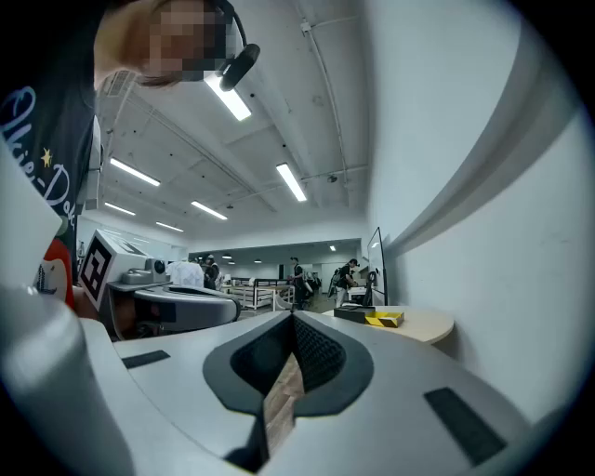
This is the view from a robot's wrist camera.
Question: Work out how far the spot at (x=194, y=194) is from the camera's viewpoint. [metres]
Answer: 3.530

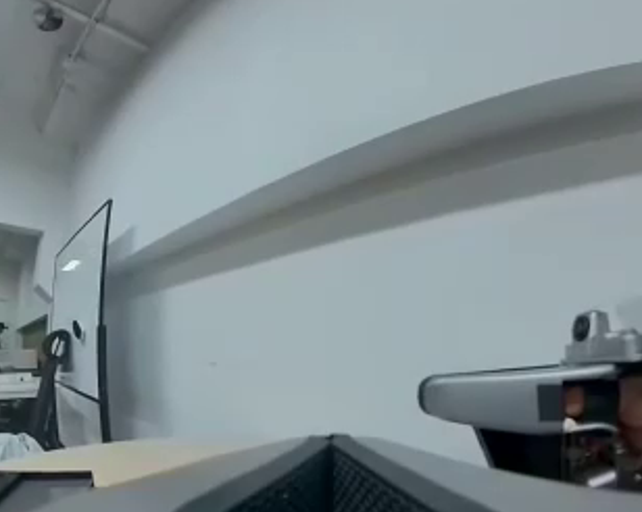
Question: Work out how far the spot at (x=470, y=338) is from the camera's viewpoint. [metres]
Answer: 0.629

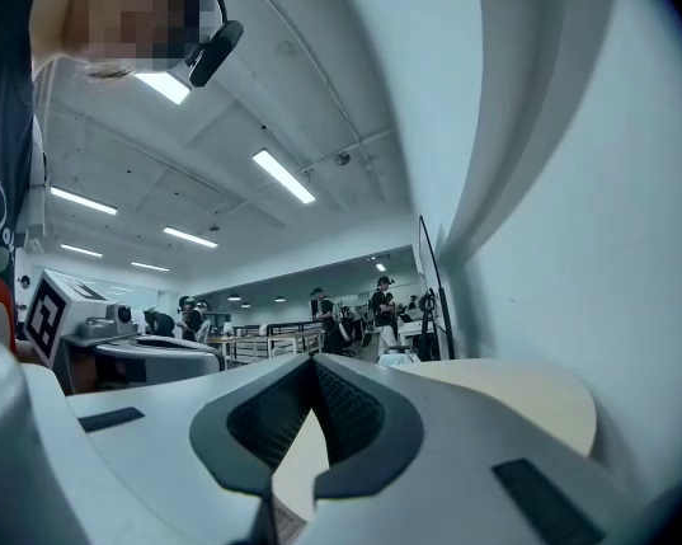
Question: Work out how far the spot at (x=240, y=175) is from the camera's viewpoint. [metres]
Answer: 2.718

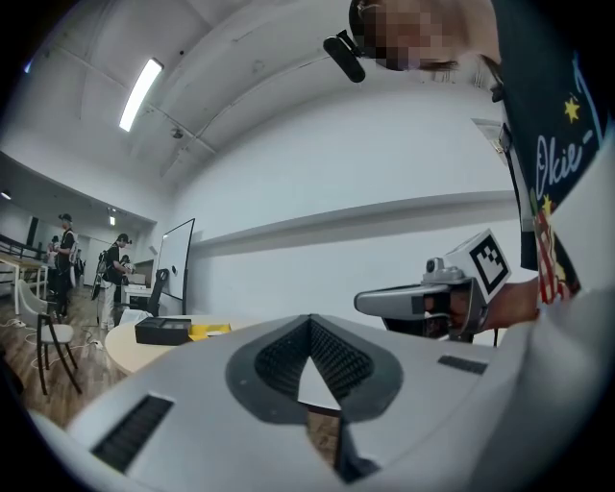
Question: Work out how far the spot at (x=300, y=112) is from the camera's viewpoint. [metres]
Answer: 1.359

